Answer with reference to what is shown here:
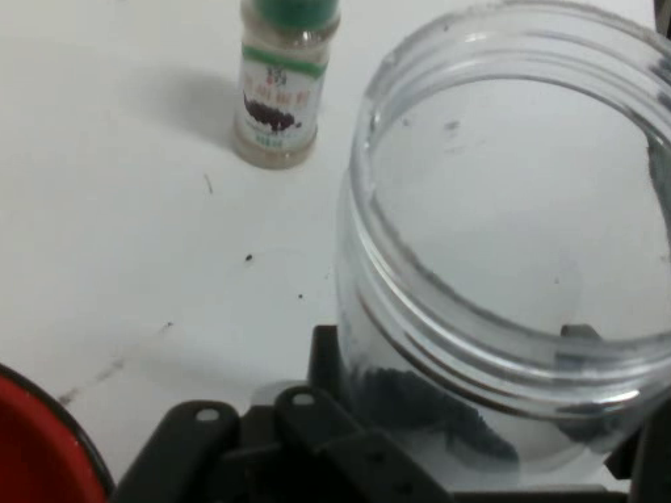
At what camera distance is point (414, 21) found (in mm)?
421

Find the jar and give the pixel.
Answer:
[432, 340]

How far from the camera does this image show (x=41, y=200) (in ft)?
1.098

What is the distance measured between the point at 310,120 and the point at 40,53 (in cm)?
13.7

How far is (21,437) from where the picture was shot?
23.4 cm

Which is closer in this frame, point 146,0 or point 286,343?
point 286,343

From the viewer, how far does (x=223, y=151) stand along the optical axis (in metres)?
0.361

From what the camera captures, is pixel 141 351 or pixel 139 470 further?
pixel 141 351

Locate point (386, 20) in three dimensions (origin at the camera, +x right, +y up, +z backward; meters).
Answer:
(0.027, 0.121, -0.419)

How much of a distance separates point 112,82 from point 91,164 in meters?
0.048

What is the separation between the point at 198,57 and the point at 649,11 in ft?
0.822

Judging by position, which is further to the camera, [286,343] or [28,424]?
[286,343]

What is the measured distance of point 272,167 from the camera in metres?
0.357

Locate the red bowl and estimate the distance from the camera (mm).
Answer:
[0, 418], 234 mm

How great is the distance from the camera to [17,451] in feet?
0.788

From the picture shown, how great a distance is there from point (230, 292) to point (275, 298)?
0.060 ft

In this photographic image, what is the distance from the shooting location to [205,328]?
12.35 inches

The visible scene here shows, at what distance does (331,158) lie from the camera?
1.204 feet

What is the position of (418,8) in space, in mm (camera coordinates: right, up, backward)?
(44, 129, -426)
